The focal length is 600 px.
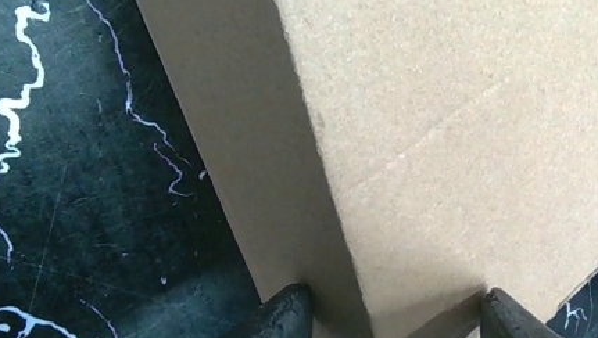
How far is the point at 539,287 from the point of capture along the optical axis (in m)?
0.154

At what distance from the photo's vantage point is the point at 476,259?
136 millimetres

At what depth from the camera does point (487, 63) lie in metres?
0.120

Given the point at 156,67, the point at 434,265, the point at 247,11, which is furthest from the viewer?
the point at 156,67

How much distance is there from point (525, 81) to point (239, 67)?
6.1cm

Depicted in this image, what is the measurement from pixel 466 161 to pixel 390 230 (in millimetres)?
23

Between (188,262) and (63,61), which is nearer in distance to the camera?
(63,61)

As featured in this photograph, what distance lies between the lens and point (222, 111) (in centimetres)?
12.9

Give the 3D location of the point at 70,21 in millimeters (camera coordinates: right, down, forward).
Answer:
(-46, -30, 136)

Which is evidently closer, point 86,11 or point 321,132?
point 321,132

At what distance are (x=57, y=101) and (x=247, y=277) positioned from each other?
0.228 ft

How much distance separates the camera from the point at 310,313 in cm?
13.9

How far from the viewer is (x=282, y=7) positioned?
96mm

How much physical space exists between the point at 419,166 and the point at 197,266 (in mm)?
76

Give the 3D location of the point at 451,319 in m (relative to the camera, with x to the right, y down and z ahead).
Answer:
(0.036, 0.036, 0.137)

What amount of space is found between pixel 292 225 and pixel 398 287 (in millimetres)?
26

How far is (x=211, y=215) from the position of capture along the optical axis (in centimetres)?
16.5

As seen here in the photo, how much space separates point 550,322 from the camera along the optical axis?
290 millimetres

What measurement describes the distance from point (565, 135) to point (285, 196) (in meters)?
0.072

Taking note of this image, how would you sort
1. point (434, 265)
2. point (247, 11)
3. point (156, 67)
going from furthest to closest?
point (156, 67), point (434, 265), point (247, 11)

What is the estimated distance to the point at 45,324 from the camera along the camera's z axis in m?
0.149

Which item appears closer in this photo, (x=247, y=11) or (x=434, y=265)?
(x=247, y=11)

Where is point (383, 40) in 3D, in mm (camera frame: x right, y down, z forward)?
(15, -22, 106)
